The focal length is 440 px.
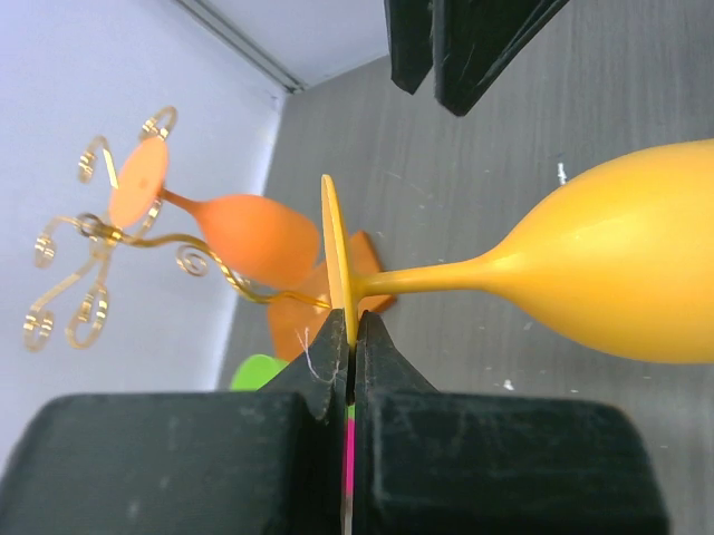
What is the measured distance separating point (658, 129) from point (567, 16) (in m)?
0.208

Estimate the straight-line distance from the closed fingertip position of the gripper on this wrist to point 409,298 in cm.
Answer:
41.4

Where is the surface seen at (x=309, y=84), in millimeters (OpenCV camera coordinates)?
(-98, -380, 891)

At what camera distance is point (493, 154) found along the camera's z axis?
54.2cm

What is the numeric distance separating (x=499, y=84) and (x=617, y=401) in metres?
0.408

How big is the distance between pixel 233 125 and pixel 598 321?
2.696 ft

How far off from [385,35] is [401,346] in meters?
0.558

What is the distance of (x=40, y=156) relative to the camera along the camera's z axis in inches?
23.58

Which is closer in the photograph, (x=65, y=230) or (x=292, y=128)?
(x=65, y=230)

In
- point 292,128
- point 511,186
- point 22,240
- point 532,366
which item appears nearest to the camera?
point 532,366

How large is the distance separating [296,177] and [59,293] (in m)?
0.411

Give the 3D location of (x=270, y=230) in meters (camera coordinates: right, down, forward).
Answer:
(-0.077, -0.035, 0.390)

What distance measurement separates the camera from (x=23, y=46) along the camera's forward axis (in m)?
0.588

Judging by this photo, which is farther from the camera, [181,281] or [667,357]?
[181,281]

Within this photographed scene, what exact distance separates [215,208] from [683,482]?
43.9 cm

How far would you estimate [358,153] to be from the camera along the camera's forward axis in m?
0.703

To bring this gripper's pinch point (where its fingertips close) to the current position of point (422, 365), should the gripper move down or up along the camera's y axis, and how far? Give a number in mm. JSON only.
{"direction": "down", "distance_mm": 96}

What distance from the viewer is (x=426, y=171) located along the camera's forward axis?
1.977 ft

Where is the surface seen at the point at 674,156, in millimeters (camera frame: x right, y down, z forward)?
(95, -34, 129)

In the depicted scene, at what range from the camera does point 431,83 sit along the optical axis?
64.9 centimetres

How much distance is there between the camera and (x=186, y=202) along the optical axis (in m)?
0.359

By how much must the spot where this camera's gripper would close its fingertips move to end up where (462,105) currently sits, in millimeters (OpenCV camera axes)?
(39, -75, 4)

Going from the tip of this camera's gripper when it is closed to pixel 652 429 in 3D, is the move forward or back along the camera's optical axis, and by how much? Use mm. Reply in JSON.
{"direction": "forward", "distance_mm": 212}

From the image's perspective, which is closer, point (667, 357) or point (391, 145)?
point (667, 357)

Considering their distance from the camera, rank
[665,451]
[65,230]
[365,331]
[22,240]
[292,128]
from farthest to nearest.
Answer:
[292,128] → [65,230] → [22,240] → [665,451] → [365,331]

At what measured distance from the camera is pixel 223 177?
81.8cm

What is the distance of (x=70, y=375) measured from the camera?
616 millimetres
